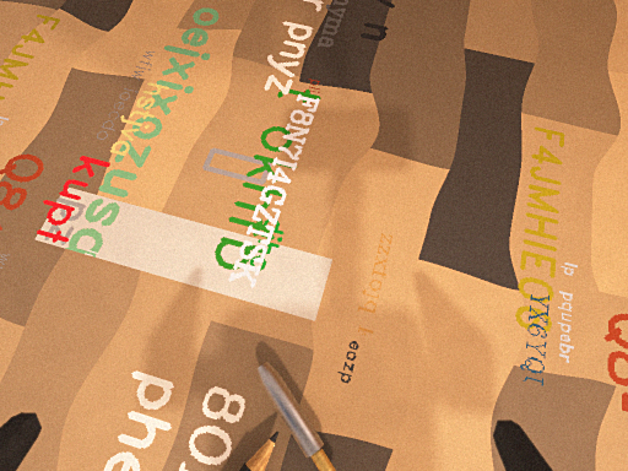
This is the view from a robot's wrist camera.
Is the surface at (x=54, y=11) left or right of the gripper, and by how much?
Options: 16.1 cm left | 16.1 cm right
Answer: 16.1 cm left
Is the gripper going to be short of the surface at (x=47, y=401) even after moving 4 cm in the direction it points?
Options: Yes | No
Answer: Yes
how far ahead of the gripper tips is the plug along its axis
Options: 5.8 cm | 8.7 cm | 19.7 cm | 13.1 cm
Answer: 5.8 cm
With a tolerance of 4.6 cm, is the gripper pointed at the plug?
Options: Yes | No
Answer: No
